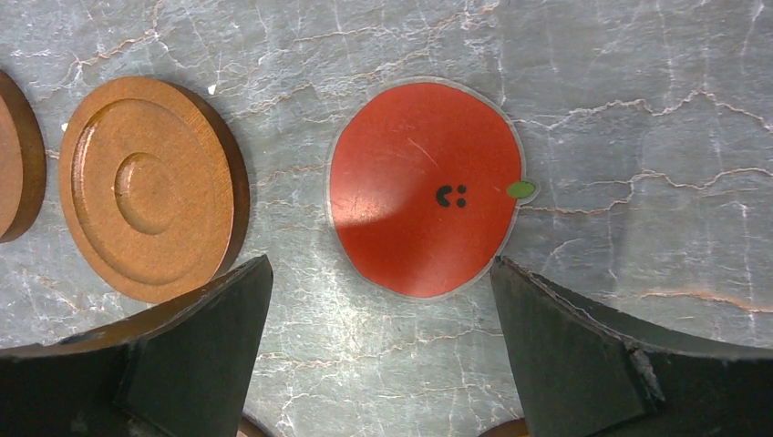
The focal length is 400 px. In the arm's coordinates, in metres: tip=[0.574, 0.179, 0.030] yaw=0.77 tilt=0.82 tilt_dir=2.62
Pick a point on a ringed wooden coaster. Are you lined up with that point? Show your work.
Ringed wooden coaster: at (154, 187)
Where the gripper would land if lowered vertically: (391, 255)
Offset right in the image ≈ -0.120 m
Offset up in the image ≈ 0.027 m
Image right, in the arm's axes = (cos(yaw), sin(yaw)) = (cos(0.77), sin(0.77)) = (0.718, 0.696)
Image up, in the arm's axes = (-sin(yaw), cos(yaw)) = (-0.696, 0.718)
Move = offset right · image right + offset up · image up = -0.120 · (0.718, 0.696) + 0.027 · (-0.696, 0.718) = (-0.105, -0.064) m
Goal = tip + move = (0.574, 0.179) + (-0.105, -0.064) = (0.469, 0.115) m
Distance to move = √((-0.105)² + (-0.064)²) = 0.123 m
Lined up (within 0.02 m)? 0.123 ≥ 0.02, so no
